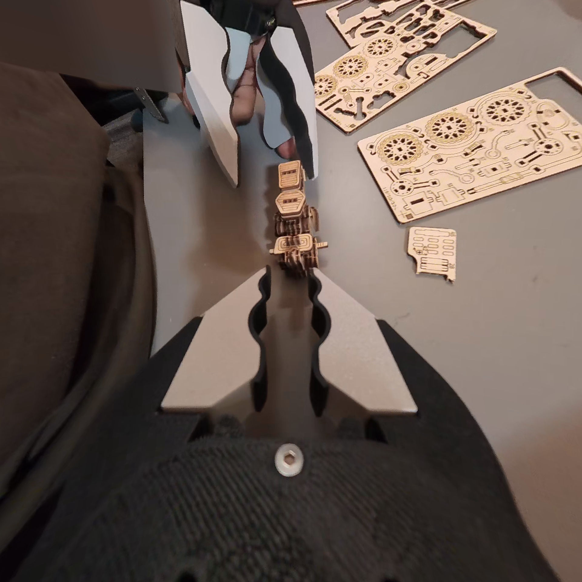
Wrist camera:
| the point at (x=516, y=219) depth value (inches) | 6.3 |
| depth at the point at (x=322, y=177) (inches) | 8.1 |
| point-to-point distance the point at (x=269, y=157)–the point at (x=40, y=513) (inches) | 11.0 |
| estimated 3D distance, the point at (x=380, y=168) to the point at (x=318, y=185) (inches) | 2.0 |
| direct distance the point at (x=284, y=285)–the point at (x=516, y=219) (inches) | 6.3 |
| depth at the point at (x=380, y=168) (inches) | 7.6 |
